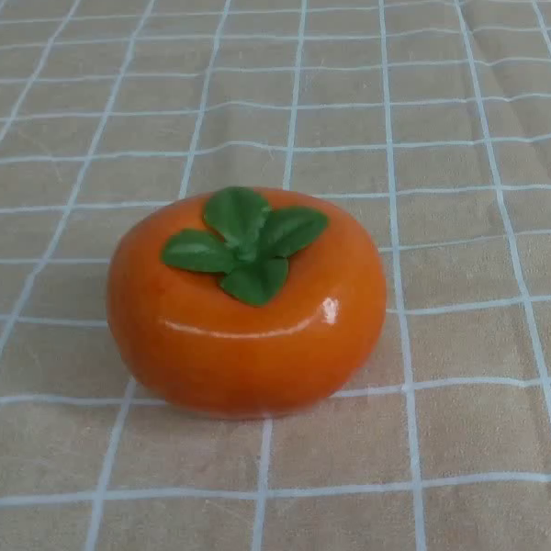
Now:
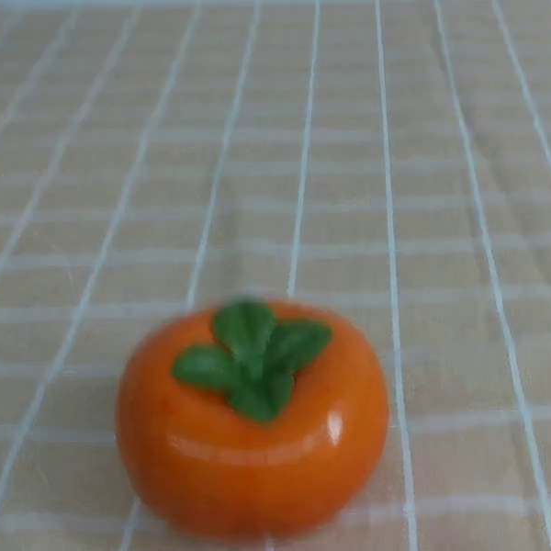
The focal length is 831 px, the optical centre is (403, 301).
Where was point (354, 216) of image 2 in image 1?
[351, 114]
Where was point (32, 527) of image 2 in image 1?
[24, 407]
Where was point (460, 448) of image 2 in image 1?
[460, 333]
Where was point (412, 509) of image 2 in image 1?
[411, 385]
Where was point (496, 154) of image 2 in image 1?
[497, 55]
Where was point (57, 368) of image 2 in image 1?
[47, 259]
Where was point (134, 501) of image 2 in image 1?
[129, 379]
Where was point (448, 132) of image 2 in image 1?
[448, 34]
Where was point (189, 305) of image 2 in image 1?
[181, 198]
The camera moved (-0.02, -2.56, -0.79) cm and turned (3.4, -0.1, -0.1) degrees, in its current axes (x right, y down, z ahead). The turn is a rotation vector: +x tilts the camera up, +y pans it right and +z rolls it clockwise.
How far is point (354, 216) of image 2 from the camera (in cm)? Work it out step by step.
Match in image 1: (351, 114)
Lens distortion: small
Without the rotation = (351, 114) rotated by (-3.4, 0.1, 0.1) degrees = (353, 165)
Disparity in y = 165 - 216 = -51 px
Pixels from centre = 165 - 301 = -136 px
Depth = (focal length × move down - pixels from centre × move ahead) / disparity = (831 × (-2.56) - (-136) × (-0.79)) / (-51) = (-2127.36 - 107.44) / (-51) = -2234.8 / (-51) = 43.8 cm
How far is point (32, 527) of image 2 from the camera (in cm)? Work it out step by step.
Match in image 1: (24, 407)
Lens distortion: small
Without the rotation = (24, 407) rotated by (-3.4, 0.1, 0.1) degrees = (22, 457)
Disparity in y = 457 - 527 = -70 px
Pixels from centre = 457 - 301 = 156 px
Depth = (focal length × move down - pixels from centre × move ahead) / disparity = (831 × (-2.56) - 156 × (-0.79)) / (-70) = (-2127.36 - (-123.24)) / (-70) = -2004.12 / (-70) = 28.6 cm
